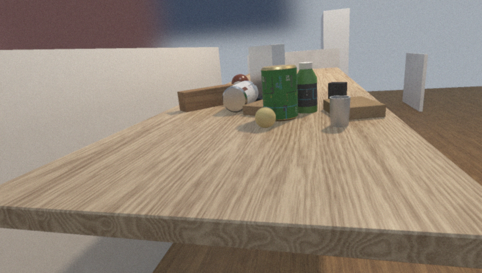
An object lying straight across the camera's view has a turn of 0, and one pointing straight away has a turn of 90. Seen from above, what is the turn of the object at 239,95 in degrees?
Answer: about 73 degrees
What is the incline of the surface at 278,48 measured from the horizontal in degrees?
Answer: about 90 degrees
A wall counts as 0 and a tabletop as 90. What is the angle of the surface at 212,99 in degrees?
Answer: about 0 degrees
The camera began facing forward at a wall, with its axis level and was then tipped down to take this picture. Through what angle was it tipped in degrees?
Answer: about 16 degrees
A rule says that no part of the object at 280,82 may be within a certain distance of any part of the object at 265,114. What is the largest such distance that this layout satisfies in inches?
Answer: about 1.0 inches
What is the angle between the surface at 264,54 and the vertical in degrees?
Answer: about 0 degrees
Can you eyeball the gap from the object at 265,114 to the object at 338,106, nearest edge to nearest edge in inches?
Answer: about 3.9 inches
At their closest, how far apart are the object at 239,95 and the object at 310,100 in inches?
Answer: about 4.6 inches
